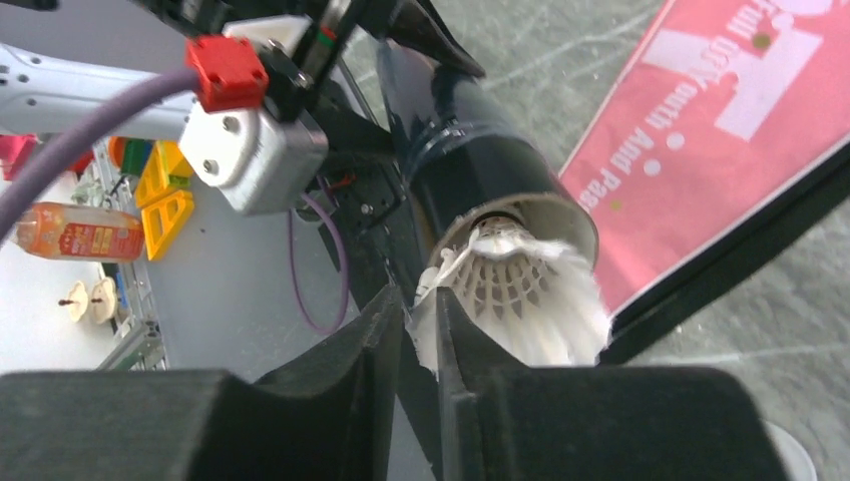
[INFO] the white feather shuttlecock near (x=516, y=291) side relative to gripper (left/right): right
